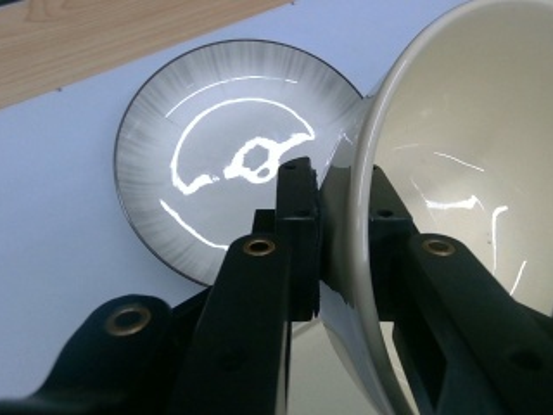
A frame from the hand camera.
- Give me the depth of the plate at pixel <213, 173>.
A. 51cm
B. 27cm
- B
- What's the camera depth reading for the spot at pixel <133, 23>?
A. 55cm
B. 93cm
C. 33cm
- C
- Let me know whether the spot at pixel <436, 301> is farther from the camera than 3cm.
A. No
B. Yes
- B
